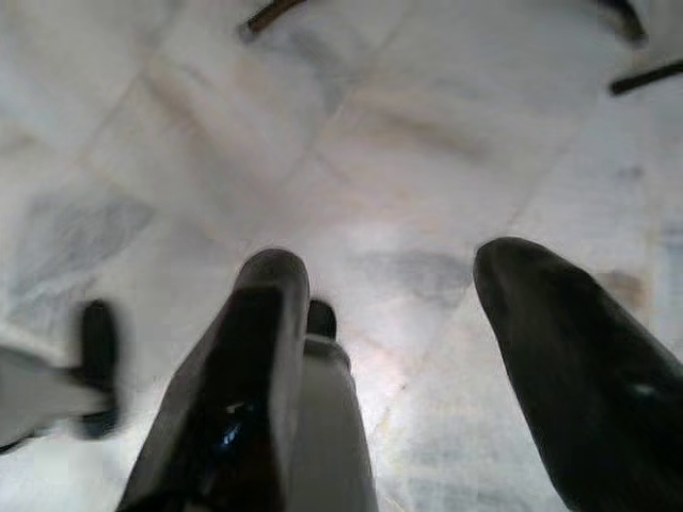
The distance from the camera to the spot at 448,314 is 64 centimeters.
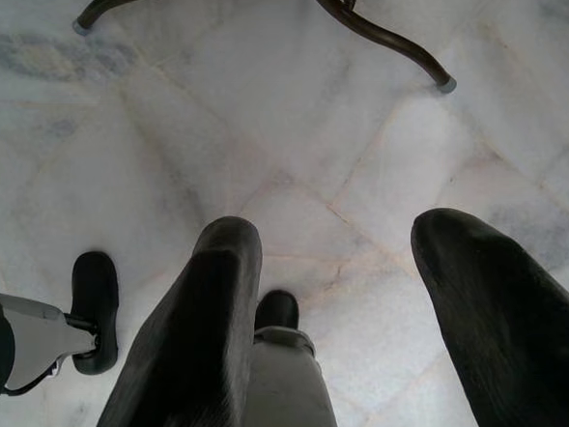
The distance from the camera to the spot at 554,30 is 66 centimeters.
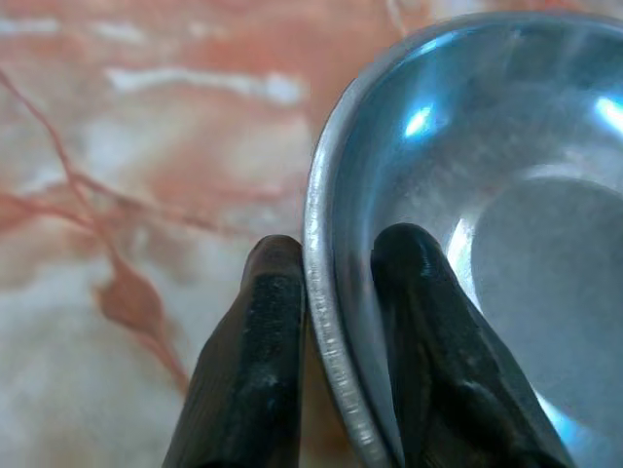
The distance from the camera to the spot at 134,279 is 12 centimeters.
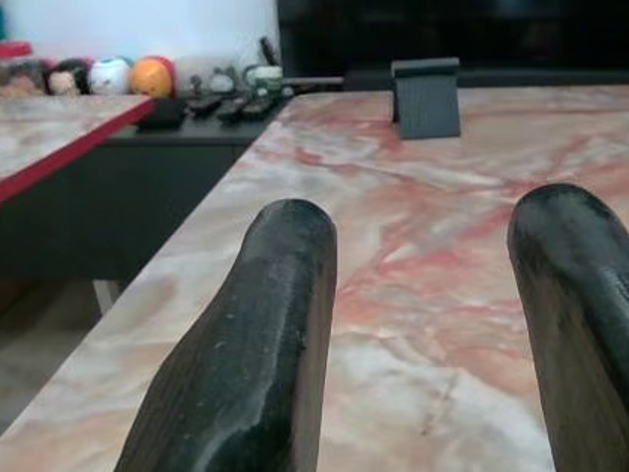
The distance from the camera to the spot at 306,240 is 9 centimeters.
